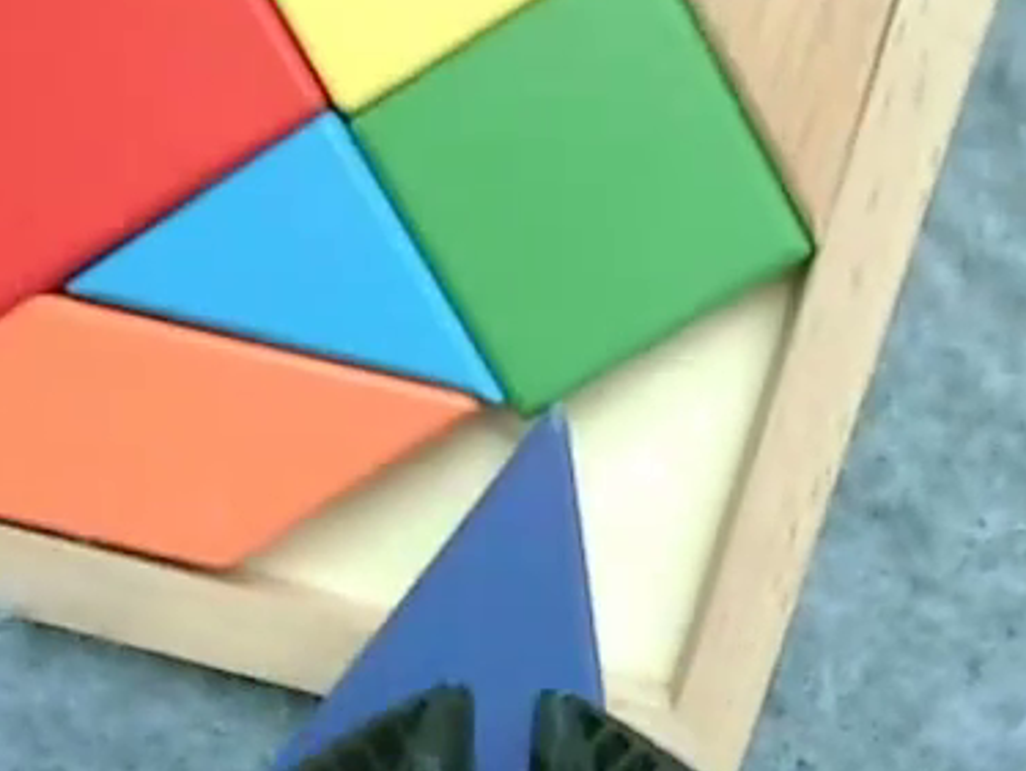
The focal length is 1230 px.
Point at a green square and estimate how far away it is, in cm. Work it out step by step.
Position in the image: (582, 182)
Opposite edges: (498, 25), (667, 333)
Size in pixels = √((667 − 498)² + (333 − 25)²) = 351 px
Actual size ≈ 3.5 cm
Distance from the camera = focal length × actual size / size in pixels = 1230 × 3.5 / 351 = 12.3 cm
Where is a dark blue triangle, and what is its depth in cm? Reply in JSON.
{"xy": [514, 539], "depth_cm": 13.4}
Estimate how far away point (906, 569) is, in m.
0.14
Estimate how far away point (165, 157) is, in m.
0.13
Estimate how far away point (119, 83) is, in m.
0.13
